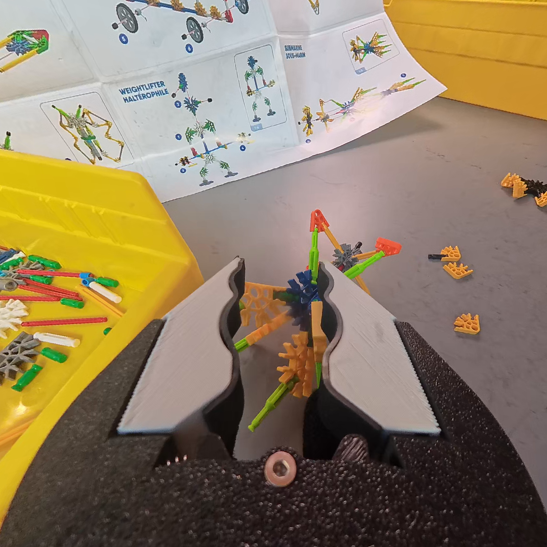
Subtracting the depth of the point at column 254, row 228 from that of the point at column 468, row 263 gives -5.7 centimeters.
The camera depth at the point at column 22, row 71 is 26.3 centimeters.
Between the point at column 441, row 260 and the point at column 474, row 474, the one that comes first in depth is the point at column 474, row 474.
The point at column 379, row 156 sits 33.4 centimeters from the camera.
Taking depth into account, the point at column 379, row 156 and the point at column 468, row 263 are 17.7 centimeters apart.
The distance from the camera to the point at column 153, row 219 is 16.4 centimeters.
